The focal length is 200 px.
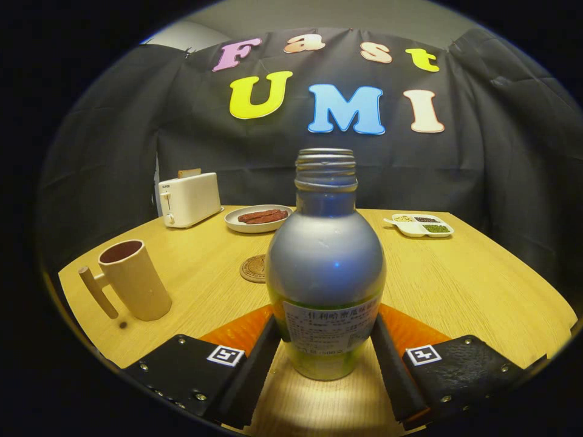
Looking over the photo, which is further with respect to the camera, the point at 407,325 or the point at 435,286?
the point at 435,286

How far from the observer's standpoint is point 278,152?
30.27 inches

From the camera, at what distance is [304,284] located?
7.5 cm

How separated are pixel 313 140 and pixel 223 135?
429mm

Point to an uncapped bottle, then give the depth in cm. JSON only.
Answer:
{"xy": [325, 261], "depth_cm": 7.3}

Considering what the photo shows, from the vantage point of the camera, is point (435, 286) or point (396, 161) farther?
point (396, 161)

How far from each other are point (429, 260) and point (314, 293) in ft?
1.024

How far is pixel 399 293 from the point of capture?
0.211m

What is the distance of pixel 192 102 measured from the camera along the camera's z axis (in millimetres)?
808

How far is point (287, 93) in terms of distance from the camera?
683 mm

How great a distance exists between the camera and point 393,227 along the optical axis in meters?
0.448

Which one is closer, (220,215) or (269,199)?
(220,215)

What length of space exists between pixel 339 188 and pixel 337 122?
2.410ft

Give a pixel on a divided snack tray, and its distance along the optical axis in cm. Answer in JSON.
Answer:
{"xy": [419, 225], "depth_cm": 40.9}

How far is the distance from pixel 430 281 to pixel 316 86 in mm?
853

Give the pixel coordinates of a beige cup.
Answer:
(132, 279)

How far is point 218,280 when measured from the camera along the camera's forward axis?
0.280 metres

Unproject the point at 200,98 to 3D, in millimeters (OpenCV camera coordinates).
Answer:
(-530, -730, 791)

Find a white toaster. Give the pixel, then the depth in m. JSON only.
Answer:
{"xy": [189, 198], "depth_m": 0.538}

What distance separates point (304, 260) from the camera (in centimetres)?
7.6

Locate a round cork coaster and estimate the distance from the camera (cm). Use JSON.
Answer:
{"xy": [252, 268], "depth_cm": 30.5}

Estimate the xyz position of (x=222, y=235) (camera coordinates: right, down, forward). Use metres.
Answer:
(-0.171, 0.046, 0.468)

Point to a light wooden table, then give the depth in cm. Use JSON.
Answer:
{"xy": [469, 285], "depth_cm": 18.4}
